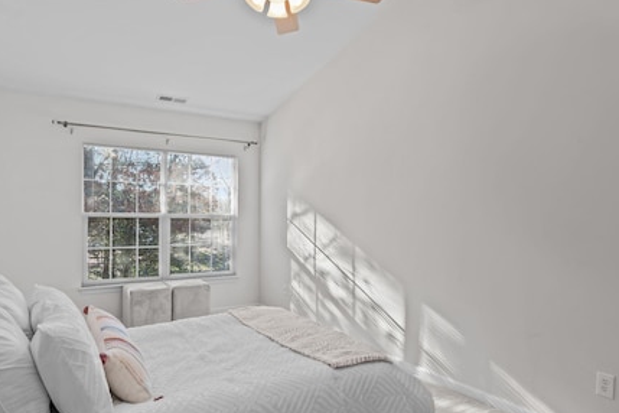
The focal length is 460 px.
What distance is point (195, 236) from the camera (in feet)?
16.7

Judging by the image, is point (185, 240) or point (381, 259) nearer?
point (381, 259)

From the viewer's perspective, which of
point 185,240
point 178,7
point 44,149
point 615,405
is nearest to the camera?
point 615,405

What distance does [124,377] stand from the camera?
6.03ft

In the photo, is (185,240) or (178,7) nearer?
(178,7)

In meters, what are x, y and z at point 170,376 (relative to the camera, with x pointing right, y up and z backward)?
(-0.65, -0.80, -2.14)

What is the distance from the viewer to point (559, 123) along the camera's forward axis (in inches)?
105

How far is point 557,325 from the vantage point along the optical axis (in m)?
2.65

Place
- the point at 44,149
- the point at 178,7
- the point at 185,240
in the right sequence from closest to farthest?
the point at 178,7, the point at 44,149, the point at 185,240

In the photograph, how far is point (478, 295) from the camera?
304 cm

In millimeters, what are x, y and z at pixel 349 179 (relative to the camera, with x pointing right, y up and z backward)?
(351, 234, -4073)

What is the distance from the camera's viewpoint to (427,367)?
11.1 feet

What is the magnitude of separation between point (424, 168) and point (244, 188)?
256cm

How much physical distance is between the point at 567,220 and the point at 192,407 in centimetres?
217

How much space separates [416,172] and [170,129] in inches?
107

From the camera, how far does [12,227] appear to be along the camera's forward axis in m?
4.04

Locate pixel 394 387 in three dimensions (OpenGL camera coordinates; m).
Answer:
(0.40, -0.86, -2.21)

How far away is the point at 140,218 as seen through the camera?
475cm

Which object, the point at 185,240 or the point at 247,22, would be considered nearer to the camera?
the point at 247,22

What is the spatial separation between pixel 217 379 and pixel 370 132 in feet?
8.09

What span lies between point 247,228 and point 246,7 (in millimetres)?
2646

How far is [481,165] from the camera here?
3039 millimetres

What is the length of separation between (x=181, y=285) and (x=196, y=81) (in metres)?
2.00
